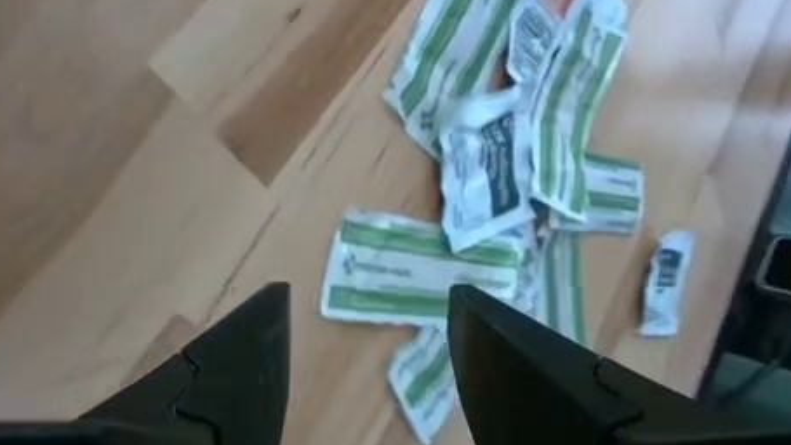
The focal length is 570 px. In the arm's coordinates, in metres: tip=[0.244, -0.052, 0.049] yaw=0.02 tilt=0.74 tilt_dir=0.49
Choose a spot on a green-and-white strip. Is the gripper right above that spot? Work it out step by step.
Green-and-white strip: pixel (393, 268)
Spot straight below the gripper: (236, 282)
Gap right in the picture ≈ 0.056 m
Gap up in the picture ≈ -0.001 m
Picture right, in the arm's axes = (cos(yaw), sin(yaw)) = (cos(0.02), sin(0.02)) = (1.000, 0.020)
Picture up, in the arm's axes = (-sin(yaw), cos(yaw)) = (-0.020, 1.000)
Move = gap right × picture right + gap up × picture up = 0.056 × (1.000, 0.020) + (-0.001) × (-0.020, 1.000) = (0.056, 0.000) m
Goal = tip + move = (0.244, -0.052) + (0.056, 0.000) = (0.300, -0.052) m
Length of the move = √(0.056² + 0.000²) = 0.056 m
Lined up (within 0.02 m)? 0.056 ≥ 0.02, so no
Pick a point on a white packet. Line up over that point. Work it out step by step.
White packet: pixel (668, 272)
Spot straight below the gripper: (236, 282)
Gap right in the picture ≈ 0.262 m
Gap up in the picture ≈ -0.020 m
Picture right, in the arm's axes = (cos(yaw), sin(yaw)) = (cos(0.02), sin(0.02)) = (1.000, 0.020)
Picture up, in the arm's axes = (-sin(yaw), cos(yaw)) = (-0.020, 1.000)
Move = gap right × picture right + gap up × picture up = 0.262 × (1.000, 0.020) + (-0.020) × (-0.020, 1.000) = (0.262, -0.015) m
Goal = tip + move = (0.244, -0.052) + (0.262, -0.015) = (0.506, -0.067) m
Length of the move = √(0.262² + (-0.015)²) = 0.262 m
Lined up already (within 0.02 m)? 0.262 ≥ 0.02, so no
